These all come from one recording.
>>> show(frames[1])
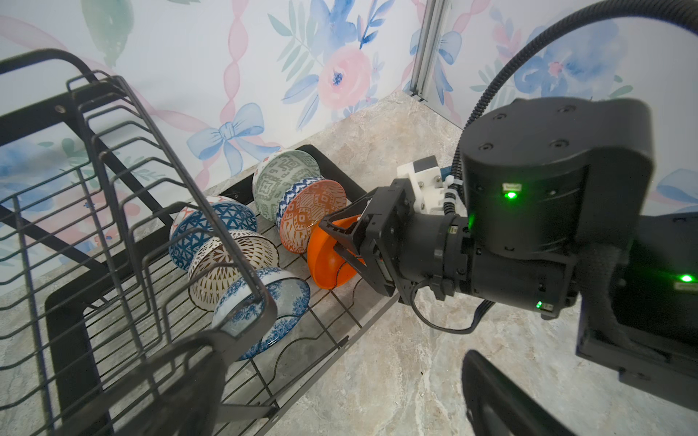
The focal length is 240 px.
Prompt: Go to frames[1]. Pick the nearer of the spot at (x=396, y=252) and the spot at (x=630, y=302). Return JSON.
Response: {"estimate": "spot at (x=630, y=302)"}

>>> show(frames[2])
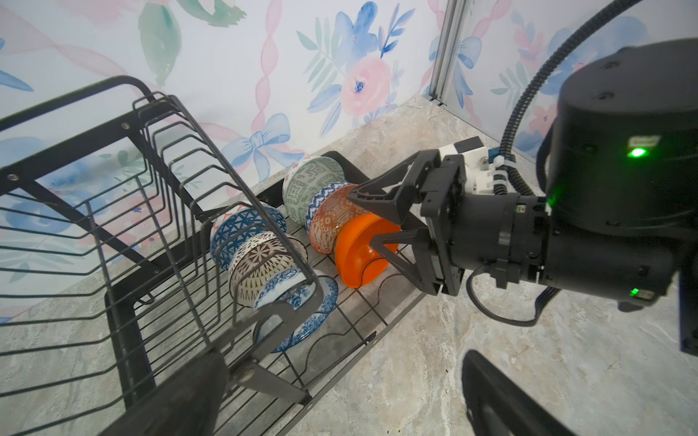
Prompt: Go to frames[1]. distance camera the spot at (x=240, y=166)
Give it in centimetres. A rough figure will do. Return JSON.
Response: {"estimate_cm": 51}

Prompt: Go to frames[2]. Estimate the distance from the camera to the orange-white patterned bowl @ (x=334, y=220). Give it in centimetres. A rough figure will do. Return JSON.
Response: {"estimate_cm": 34}

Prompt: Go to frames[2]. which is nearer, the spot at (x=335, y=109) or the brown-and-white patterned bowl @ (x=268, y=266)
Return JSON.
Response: {"estimate": "brown-and-white patterned bowl @ (x=268, y=266)"}

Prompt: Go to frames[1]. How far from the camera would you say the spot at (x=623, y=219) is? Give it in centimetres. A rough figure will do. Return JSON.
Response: {"estimate_cm": 10}

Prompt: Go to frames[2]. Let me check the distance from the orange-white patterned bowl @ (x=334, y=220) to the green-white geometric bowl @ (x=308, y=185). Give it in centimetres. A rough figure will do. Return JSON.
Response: {"estimate_cm": 8}

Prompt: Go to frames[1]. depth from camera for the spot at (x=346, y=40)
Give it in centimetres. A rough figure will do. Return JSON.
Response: {"estimate_cm": 48}

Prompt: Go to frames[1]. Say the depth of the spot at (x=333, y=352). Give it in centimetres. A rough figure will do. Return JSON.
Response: {"estimate_cm": 33}

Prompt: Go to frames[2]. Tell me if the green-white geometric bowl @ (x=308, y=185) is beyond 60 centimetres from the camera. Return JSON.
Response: {"estimate": false}

